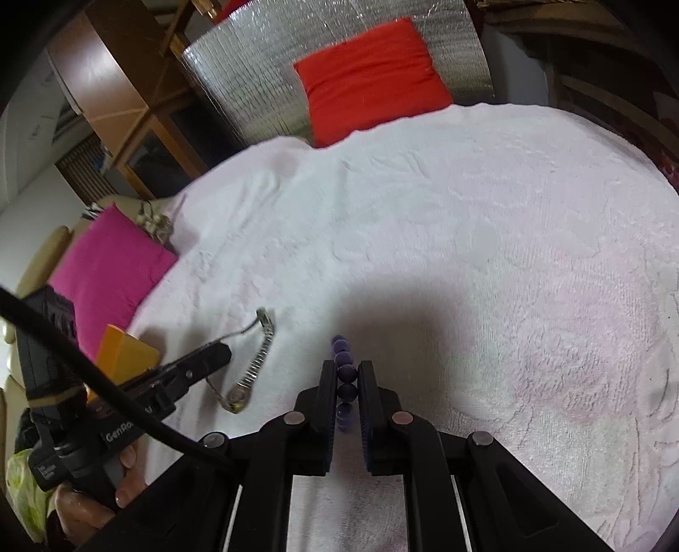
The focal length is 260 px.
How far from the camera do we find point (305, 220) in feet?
1.052

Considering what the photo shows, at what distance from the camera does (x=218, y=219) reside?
21.39 inches

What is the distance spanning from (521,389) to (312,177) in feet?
1.437

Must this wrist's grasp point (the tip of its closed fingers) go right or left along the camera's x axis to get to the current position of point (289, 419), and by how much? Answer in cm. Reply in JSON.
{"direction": "left", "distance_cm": 1.9}

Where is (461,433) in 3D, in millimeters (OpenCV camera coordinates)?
(64, 74, 120)

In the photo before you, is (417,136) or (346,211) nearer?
(346,211)

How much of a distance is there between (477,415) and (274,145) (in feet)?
2.181

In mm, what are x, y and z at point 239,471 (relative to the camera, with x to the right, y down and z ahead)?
(-31, 51, 61)

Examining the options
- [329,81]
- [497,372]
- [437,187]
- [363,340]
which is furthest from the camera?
[329,81]

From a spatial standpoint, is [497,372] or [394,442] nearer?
[394,442]

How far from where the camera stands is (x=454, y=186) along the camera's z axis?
0.238m

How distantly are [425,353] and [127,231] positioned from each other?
2.551ft

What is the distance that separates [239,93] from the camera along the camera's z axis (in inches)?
27.32

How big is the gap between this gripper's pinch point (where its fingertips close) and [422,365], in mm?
54

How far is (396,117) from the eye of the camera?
1.729 feet

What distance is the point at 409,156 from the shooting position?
320 mm

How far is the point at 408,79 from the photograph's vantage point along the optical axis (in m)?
0.480

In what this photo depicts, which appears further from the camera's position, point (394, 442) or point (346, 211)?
point (346, 211)

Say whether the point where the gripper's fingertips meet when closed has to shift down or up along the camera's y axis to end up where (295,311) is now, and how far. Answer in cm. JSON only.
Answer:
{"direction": "up", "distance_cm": 2.6}

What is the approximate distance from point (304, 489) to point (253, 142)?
112.8 centimetres

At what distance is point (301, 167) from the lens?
1.662 feet

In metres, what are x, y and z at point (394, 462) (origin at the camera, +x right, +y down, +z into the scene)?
(0.015, 0.049, 0.066)

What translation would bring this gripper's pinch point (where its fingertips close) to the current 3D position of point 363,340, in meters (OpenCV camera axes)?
(0.013, -0.007, 0.054)

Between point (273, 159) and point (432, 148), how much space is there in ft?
1.185

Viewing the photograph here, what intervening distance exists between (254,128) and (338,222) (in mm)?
885

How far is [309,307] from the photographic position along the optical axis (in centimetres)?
22.6

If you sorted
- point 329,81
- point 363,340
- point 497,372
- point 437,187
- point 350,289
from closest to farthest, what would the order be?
1. point 497,372
2. point 363,340
3. point 350,289
4. point 437,187
5. point 329,81
